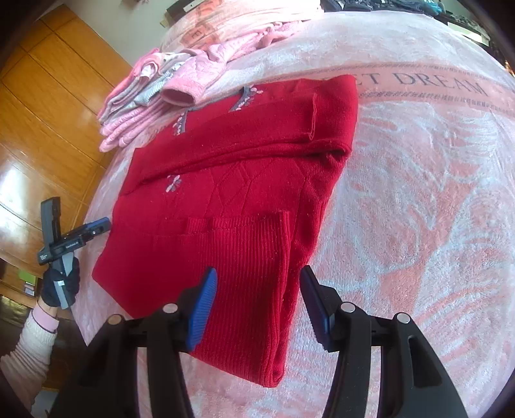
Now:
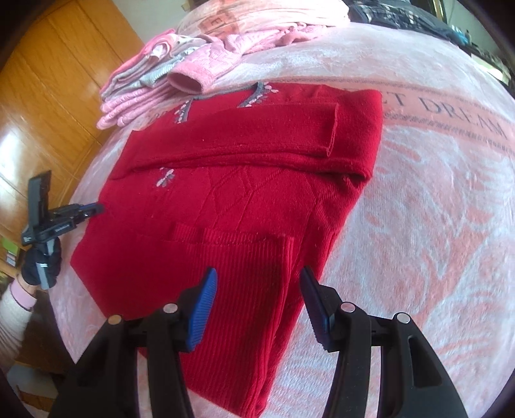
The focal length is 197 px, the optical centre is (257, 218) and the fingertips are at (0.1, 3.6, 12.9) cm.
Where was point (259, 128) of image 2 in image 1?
[250, 127]
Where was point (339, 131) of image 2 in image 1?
[318, 117]
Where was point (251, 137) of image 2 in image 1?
[243, 135]
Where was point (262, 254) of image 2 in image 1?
[264, 230]
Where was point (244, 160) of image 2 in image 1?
[240, 156]
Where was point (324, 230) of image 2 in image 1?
[314, 201]
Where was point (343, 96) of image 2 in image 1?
[320, 85]
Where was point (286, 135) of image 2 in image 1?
[273, 128]
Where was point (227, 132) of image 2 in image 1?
[222, 135]
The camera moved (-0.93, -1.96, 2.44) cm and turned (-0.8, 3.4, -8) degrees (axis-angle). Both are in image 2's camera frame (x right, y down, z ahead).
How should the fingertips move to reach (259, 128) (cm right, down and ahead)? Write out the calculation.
In image 1: (250, 127)
Lens distortion: small
With the camera's turn undone = (250, 127) rotated by (0.8, -3.4, 8) degrees = (251, 123)
Disparity in x = 251 - 259 = -8 px, too small to triangulate
Estimated depth: about 21.3 cm
Right of the camera: about 0.3 cm
Down from the camera: about -10.6 cm
Offset = (right, down, depth) - fingertips = (0.3, -10.6, 21.3) - (0.1, 3.6, 12.9) = (0.2, -14.2, 8.4) cm
Between the fingers? no
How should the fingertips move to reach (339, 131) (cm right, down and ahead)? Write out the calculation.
In image 1: (318, 117)
Lens distortion: large, but it mostly cancels out here
With the camera's turn undone = (318, 117) rotated by (0.8, -3.4, 8) degrees = (319, 124)
Disparity in x = 319 - 339 = -20 px
Pixels from centre = 319 - 257 = 62 px
Depth = (focal length * move right - pixels from centre * move ahead) / disparity = (197 * (-0.93) - 62 * 2.44) / (-20) = (-183.21 - 151.28) / (-20) = -334.49 / (-20) = 16.7 cm
Right of the camera: about 8.0 cm
Down from the camera: about -8.6 cm
Offset = (right, down, depth) - fingertips = (8.0, -8.6, 16.7) - (0.1, 3.6, 12.9) = (7.9, -12.2, 3.8) cm
Between the fingers? no
